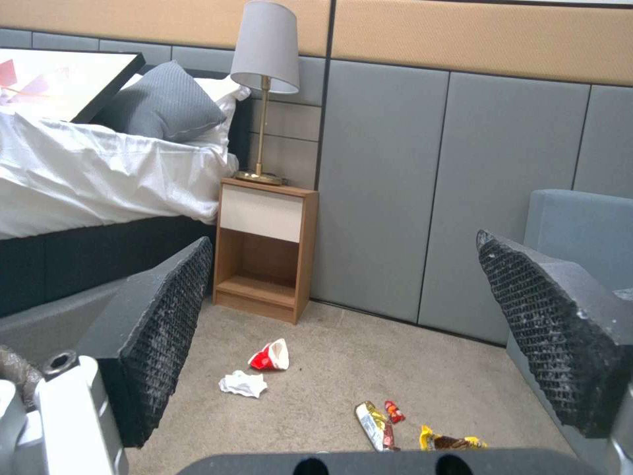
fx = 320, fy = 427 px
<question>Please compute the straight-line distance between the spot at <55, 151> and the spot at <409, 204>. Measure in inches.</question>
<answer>About 49.3 inches</answer>
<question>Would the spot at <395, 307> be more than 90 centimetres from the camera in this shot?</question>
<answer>Yes</answer>
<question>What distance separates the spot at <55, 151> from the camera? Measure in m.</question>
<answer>About 0.715 metres</answer>
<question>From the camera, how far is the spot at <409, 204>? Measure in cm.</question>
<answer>About 145.7 centimetres</answer>
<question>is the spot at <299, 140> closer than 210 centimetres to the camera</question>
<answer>Yes</answer>
